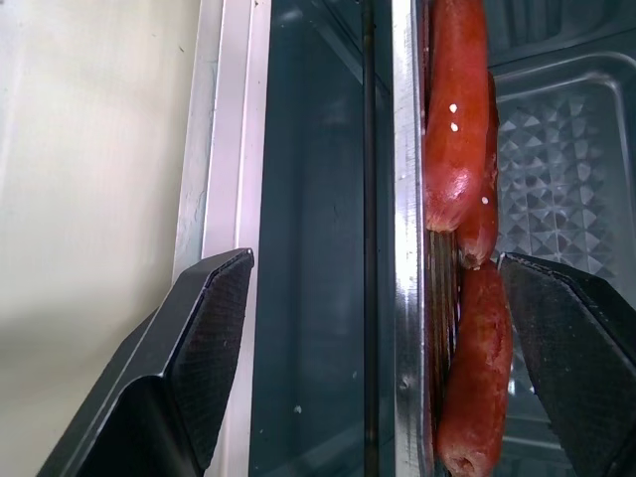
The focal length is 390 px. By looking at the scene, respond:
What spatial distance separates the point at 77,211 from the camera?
10.5 cm

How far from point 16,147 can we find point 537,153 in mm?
296

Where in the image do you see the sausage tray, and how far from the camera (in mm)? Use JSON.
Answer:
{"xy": [417, 298], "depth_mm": 93}

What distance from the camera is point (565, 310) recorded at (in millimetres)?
72

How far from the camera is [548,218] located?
26.5 centimetres

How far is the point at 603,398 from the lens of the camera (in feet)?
0.20

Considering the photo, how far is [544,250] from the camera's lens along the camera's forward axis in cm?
26.2

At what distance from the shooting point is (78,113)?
0.360 ft

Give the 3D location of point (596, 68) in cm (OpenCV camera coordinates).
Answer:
(18.9, -11.4, 25.9)

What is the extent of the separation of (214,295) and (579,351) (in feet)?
0.22

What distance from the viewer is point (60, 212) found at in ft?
0.34

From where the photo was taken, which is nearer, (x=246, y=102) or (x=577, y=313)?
(x=577, y=313)

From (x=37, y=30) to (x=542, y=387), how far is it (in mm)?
152

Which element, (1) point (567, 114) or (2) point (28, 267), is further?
(1) point (567, 114)

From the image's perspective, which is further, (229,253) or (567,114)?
(567,114)

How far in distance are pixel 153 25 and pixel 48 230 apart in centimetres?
7.8

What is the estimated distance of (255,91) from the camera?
0.12 m

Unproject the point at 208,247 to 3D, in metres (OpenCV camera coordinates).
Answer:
(-0.027, 0.002, 0.100)
